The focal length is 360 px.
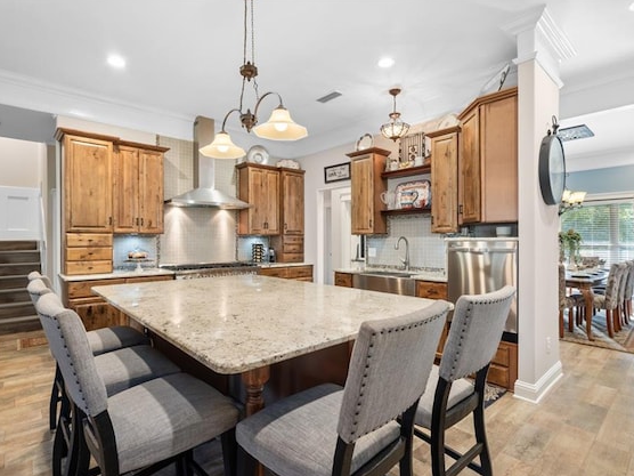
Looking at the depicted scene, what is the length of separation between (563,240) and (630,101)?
3012mm

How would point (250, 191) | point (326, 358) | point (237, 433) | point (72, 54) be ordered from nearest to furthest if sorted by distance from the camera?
point (237, 433) < point (326, 358) < point (72, 54) < point (250, 191)

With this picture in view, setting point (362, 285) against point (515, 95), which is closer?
point (515, 95)

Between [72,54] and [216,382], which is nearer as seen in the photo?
[216,382]

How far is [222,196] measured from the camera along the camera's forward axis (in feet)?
15.8

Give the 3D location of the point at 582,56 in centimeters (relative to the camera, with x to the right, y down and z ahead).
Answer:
(232, -159, 320)

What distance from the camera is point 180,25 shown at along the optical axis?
9.08ft

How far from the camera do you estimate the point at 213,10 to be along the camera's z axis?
259 cm

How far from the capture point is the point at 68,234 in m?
3.79

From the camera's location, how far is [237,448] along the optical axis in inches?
51.0

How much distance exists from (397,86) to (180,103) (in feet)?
8.55

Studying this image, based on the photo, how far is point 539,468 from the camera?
193 centimetres

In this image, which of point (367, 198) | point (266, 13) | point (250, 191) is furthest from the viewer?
point (250, 191)

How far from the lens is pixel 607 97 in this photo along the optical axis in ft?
11.6

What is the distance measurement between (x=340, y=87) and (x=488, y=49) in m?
1.45

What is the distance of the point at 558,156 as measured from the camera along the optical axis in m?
3.00

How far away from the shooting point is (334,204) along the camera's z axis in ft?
20.5

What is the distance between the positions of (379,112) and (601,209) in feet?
16.6

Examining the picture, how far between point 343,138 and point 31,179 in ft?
21.8

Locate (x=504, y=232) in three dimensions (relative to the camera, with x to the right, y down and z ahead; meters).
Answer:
(1.69, -0.05, 3.27)

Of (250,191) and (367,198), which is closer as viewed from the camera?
(367,198)

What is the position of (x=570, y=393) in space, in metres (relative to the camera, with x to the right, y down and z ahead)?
(2.01, 1.23, 2.89)

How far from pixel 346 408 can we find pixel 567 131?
5629 mm
